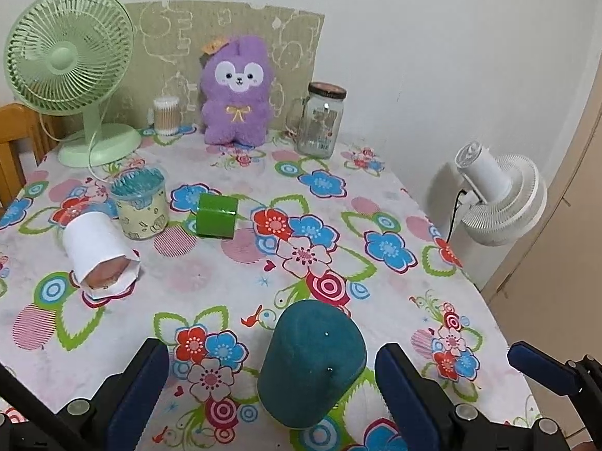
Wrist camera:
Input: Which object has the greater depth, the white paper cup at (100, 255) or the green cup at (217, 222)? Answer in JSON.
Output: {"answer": "green cup"}
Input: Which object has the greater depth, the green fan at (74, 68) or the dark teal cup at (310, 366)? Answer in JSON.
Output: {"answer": "green fan"}
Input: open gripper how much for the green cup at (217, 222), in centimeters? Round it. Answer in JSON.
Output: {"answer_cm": 5}
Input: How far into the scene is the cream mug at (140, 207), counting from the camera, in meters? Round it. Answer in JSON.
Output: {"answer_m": 0.34}
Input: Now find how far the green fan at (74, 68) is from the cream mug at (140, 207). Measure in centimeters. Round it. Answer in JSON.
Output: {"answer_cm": 26}
